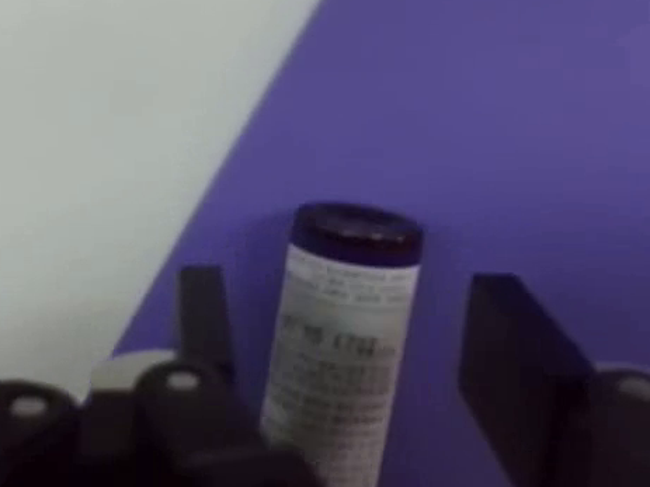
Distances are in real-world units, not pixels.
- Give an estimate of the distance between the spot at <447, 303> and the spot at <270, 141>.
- 2 inches.
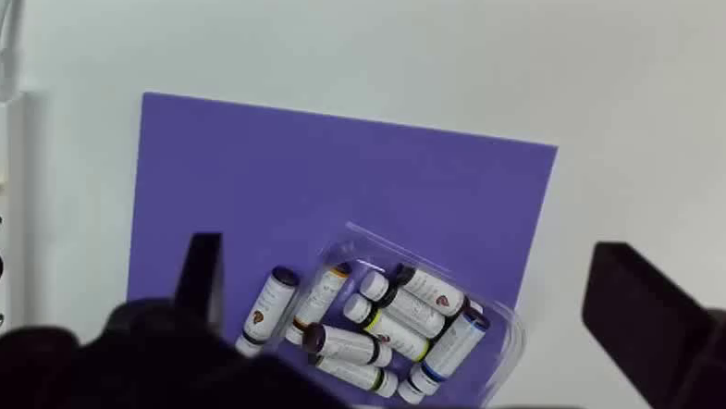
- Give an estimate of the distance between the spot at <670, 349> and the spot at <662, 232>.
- 20 inches.
